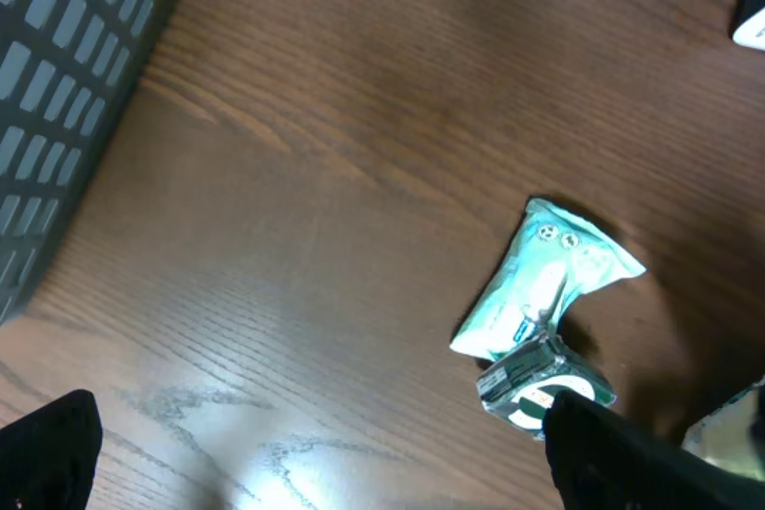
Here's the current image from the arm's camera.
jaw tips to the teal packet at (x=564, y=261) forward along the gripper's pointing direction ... 20.7 centimeters
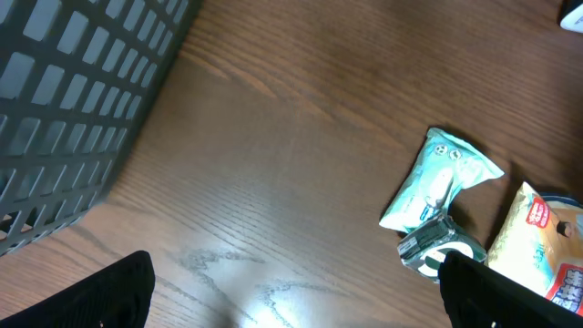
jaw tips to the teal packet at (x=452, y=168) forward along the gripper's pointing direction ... 20.7 centimeters
